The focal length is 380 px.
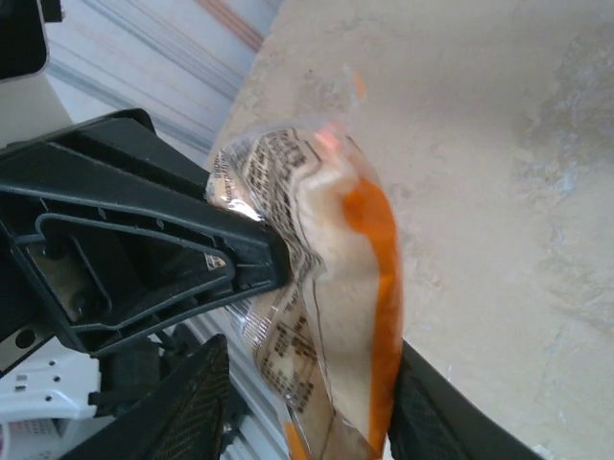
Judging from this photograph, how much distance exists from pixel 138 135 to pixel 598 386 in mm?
321

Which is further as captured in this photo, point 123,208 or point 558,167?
point 558,167

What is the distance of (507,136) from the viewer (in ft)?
1.131

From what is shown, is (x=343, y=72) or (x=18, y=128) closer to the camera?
(x=18, y=128)

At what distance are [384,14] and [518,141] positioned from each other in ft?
0.882

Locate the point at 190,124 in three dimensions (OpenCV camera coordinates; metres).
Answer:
(-0.215, -0.195, 0.710)

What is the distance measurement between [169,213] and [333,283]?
45mm

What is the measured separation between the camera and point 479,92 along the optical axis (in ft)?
1.230

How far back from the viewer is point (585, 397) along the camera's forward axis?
0.855ft

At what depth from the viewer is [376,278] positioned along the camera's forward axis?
0.078m

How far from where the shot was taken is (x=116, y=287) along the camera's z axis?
124 mm

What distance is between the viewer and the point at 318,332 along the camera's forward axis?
83mm

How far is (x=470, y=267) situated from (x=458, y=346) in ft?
0.227

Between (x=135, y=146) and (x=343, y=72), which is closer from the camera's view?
(x=135, y=146)

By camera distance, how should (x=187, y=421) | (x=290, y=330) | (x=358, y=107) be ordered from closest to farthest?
(x=187, y=421)
(x=290, y=330)
(x=358, y=107)

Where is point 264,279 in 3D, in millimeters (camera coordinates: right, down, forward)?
(-10, 13, 96)

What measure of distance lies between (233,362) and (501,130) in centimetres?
41.5

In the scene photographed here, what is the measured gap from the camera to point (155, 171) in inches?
4.50

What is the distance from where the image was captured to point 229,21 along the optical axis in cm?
68.4

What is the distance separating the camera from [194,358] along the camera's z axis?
0.266 ft

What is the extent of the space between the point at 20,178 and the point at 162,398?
73 millimetres

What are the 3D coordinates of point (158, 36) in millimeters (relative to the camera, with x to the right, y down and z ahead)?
(-243, -318, 623)

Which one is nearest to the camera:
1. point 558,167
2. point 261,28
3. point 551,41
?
point 558,167
